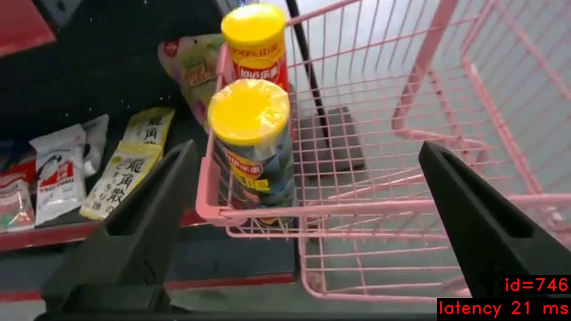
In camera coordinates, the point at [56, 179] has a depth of 67 centimetres.
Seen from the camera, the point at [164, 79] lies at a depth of 67 centimetres.
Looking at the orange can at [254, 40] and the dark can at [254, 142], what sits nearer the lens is the dark can.
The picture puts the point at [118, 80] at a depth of 68 centimetres.
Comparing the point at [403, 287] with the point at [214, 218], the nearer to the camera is the point at [214, 218].
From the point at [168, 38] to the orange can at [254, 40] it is 37 centimetres.
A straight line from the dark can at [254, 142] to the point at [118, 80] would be 61 centimetres long.
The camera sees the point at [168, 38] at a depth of 59 centimetres.
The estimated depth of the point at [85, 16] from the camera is 55 centimetres.
